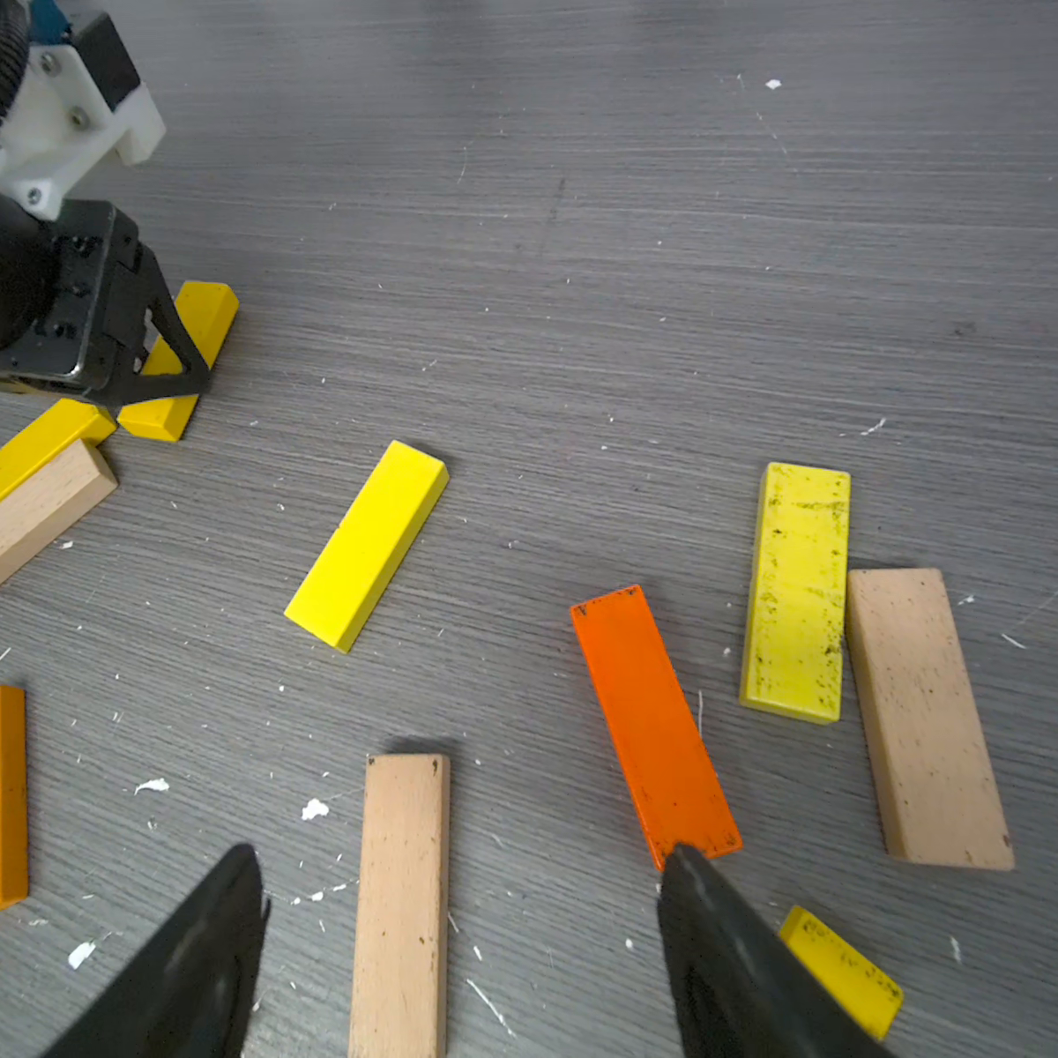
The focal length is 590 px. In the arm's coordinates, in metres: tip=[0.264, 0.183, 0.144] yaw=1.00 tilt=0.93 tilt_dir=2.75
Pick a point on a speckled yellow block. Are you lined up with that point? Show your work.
Speckled yellow block: pixel (869, 997)
Where the gripper would land if lowered vertically: (564, 854)
Error right in the picture ≈ 0.087 m
Error up in the picture ≈ -0.033 m
Picture right, in the arm's axes = (cos(yaw), sin(yaw)) = (cos(1.00), sin(1.00)) = (0.540, 0.841)
Picture up, in the arm's axes = (-sin(yaw), cos(yaw)) = (-0.841, 0.540)
Move = error right × picture right + error up × picture up = 0.087 × (0.540, 0.841) + (-0.033) × (-0.841, 0.540) = (0.075, 0.055) m
Goal = tip + move = (0.264, 0.183) + (0.075, 0.055) = (0.339, 0.238) m
Distance to move = √(0.075² + 0.055²) = 0.093 m
Lined up (within 0.02 m)? 0.093 ≥ 0.02, so no
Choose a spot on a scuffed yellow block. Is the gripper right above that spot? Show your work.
Scuffed yellow block: pixel (793, 641)
Where the gripper would land if lowered vertically: (564, 854)
Error right in the picture ≈ 0.086 m
Error up in the picture ≈ 0.064 m
Picture right, in the arm's axes = (cos(yaw), sin(yaw)) = (cos(1.00), sin(1.00)) = (0.540, 0.841)
Picture up, in the arm's axes = (-sin(yaw), cos(yaw)) = (-0.841, 0.540)
Move = error right × picture right + error up × picture up = 0.086 × (0.540, 0.841) + 0.064 × (-0.841, 0.540) = (-0.007, 0.107) m
Goal = tip + move = (0.264, 0.183) + (-0.007, 0.107) = (0.257, 0.290) m
Distance to move = √((-0.007)² + 0.107²) = 0.107 m
Lined up (within 0.02 m)? 0.107 ≥ 0.02, so no
